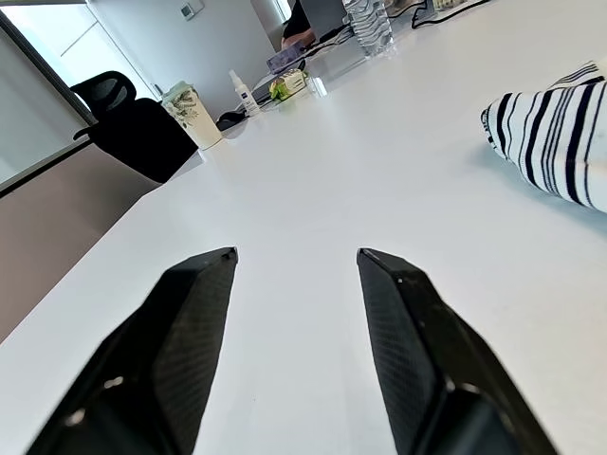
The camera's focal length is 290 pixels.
The estimated depth of the spot at pixel column 589, row 191 from the camera is 125mm.
From where the picture was taken, the spot at pixel column 61, row 286 is about 493mm away.
The distance of the spot at pixel column 218, row 297 from the spot at pixel column 61, row 286 is about 570mm.
The camera sees the spot at pixel column 540, row 136 at a depth of 146mm.
From the viewpoint of this photo, the spot at pixel column 218, row 297 is 85mm away.
The spot at pixel column 420, row 274 lies at roughly 70mm from the camera.
Looking through the camera, the spot at pixel column 417, row 300 is about 63mm away.
